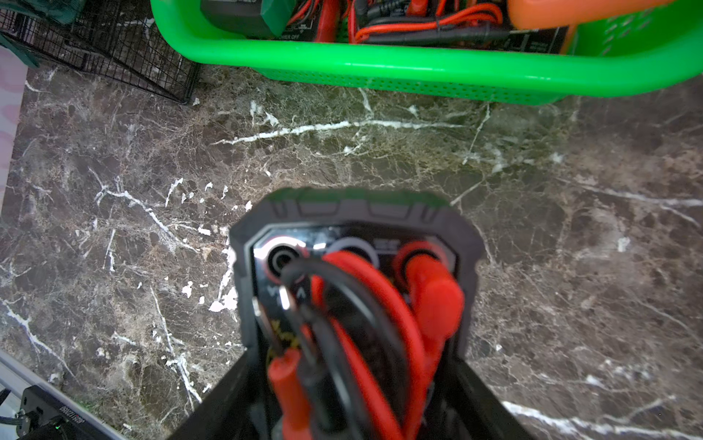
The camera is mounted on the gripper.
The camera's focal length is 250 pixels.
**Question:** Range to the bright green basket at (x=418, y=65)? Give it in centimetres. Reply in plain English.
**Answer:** From the lens, the bright green basket at (x=418, y=65) is about 13.7 centimetres away.

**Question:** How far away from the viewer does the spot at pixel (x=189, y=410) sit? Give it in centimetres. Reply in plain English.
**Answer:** The distance between the lens and the spot at pixel (x=189, y=410) is 29.3 centimetres.

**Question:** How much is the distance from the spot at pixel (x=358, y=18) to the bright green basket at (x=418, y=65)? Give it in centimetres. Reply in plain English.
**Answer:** The distance separating the spot at pixel (x=358, y=18) and the bright green basket at (x=418, y=65) is roughly 8.2 centimetres.

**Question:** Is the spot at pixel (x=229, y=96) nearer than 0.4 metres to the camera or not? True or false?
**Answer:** true

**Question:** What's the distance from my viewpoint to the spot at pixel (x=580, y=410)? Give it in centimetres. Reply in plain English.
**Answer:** Looking through the camera, the spot at pixel (x=580, y=410) is about 19.2 centimetres away.

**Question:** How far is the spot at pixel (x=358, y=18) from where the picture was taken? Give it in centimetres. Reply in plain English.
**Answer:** The spot at pixel (x=358, y=18) lies at roughly 18.3 centimetres from the camera.

